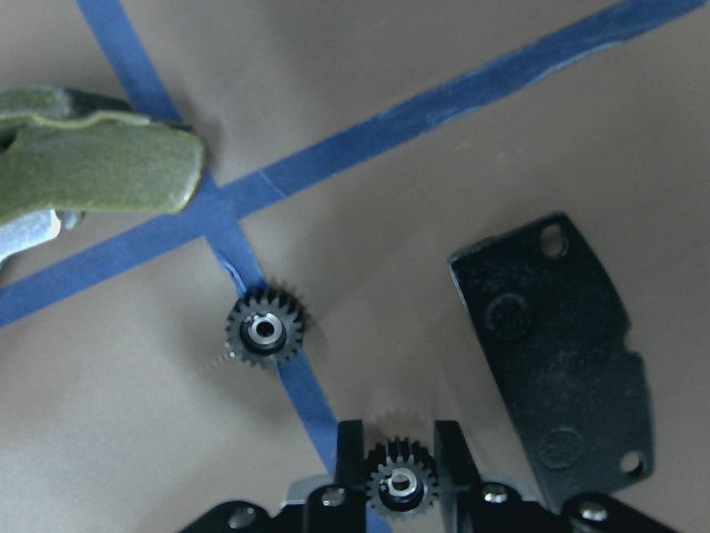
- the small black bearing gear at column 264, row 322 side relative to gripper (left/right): left
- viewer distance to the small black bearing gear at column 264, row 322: 14.6 cm
